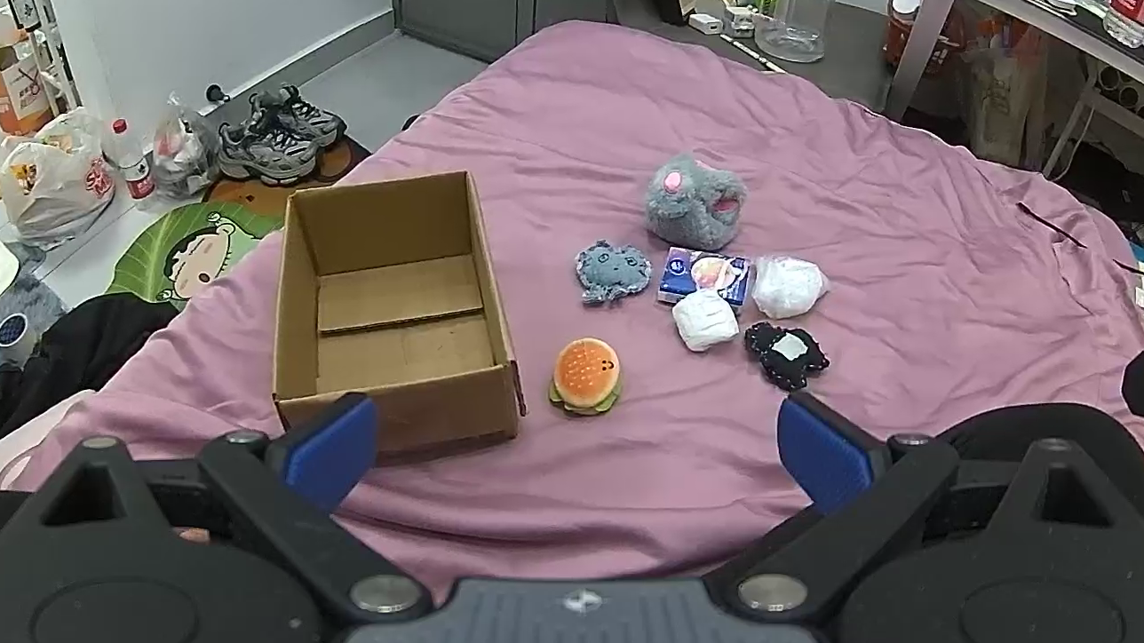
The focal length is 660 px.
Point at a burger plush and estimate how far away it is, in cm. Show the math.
Position in the image: (585, 377)
Opposite edges: (579, 416), (596, 339)
Size in the image = √((596 - 579)² + (416 - 339)²) = 79 px
True size ≈ 6.0 cm
Depth = focal length · true size / size in the image = 660 · 6.0 / 79 = 50.1 cm
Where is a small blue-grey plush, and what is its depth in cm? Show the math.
Position in the image: (610, 270)
Opposite edges: (576, 280), (648, 259)
Size in the image = √((648 - 576)² + (280 - 259)²) = 75 px
True size ≈ 6.4 cm
Depth = focal length · true size / size in the image = 660 · 6.4 / 75 = 56.3 cm
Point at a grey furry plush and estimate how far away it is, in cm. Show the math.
Position in the image: (695, 208)
Opposite edges: (675, 245), (711, 167)
Size in the image = √((711 - 675)² + (245 - 167)²) = 86 px
True size ≈ 7.7 cm
Depth = focal length · true size / size in the image = 660 · 7.7 / 86 = 59.1 cm
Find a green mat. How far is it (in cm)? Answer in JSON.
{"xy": [188, 255], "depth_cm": 115.0}
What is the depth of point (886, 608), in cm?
5.3
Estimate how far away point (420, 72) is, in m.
1.705
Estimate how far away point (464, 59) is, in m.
1.761
